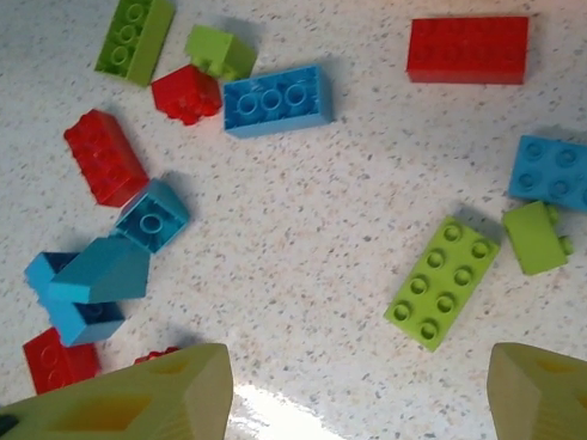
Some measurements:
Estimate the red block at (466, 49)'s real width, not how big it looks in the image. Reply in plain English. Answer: That'd be about 3.5 cm.
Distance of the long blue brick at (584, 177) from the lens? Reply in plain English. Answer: Estimated at 22.7 cm.
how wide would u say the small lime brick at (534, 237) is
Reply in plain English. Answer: I'd estimate 2.1 cm.
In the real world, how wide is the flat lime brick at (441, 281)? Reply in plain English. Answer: That'd be about 3.1 cm.
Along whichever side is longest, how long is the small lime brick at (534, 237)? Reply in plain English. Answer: Approximately 3.2 cm.
